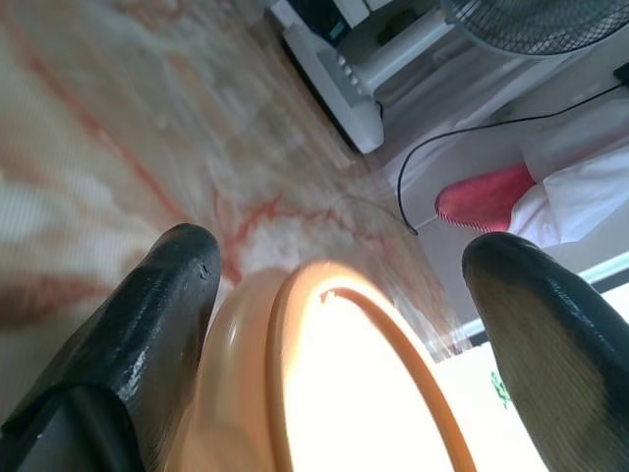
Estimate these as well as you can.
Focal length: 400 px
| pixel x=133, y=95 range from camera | 19.3 centimetres |
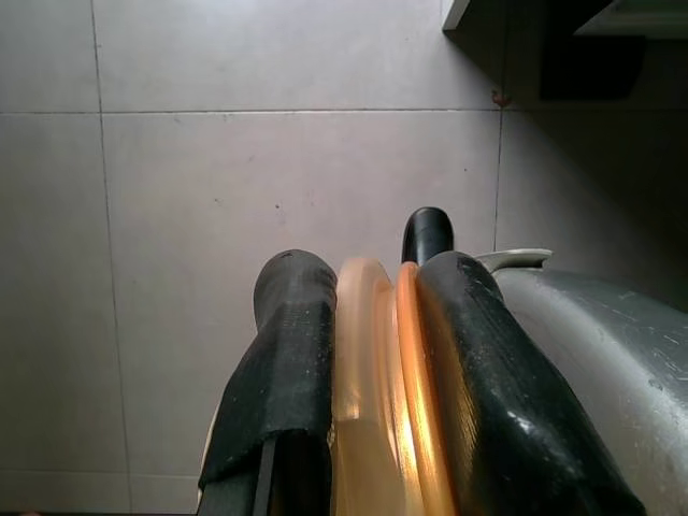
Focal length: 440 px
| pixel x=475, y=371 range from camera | 6.2 centimetres |
